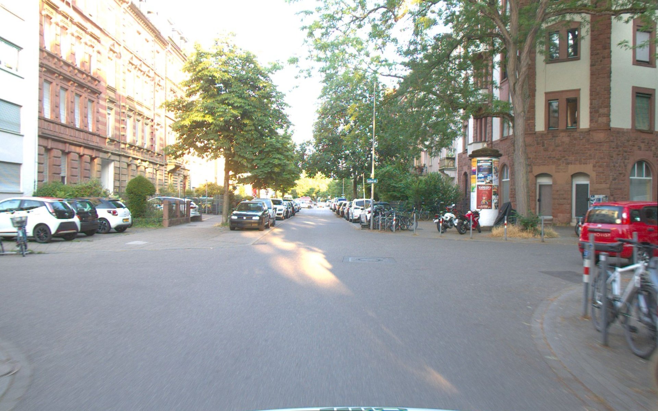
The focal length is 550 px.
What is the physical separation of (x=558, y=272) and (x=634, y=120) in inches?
944

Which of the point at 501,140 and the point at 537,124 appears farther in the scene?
the point at 501,140

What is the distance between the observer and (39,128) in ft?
95.7

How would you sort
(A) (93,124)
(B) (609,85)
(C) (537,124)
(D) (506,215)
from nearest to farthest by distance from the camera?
(D) (506,215) → (B) (609,85) → (C) (537,124) → (A) (93,124)

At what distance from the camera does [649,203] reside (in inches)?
510

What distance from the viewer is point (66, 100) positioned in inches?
1293

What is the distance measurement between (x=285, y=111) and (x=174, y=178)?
96.5 feet

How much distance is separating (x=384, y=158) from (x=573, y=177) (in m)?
25.5

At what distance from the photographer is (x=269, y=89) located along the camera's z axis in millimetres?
29412

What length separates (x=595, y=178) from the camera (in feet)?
103

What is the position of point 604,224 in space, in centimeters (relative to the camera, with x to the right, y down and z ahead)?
(642, 51, 1315)

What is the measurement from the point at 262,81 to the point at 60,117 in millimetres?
12122

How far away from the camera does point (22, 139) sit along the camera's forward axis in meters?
27.7

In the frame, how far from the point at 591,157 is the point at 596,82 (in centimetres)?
399

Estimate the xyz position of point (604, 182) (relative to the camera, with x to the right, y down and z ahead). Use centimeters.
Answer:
(1517, -104, 3106)

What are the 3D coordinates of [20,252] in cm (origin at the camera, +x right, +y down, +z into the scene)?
(-875, 135, 1542)

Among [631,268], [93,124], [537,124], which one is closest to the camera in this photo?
[631,268]

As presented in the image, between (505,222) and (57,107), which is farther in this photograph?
(57,107)

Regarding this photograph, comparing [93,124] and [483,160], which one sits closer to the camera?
[483,160]

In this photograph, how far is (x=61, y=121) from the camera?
31.6 metres

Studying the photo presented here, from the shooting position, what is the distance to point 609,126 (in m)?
30.9

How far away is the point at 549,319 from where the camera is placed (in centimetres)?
744

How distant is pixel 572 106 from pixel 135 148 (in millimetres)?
32375
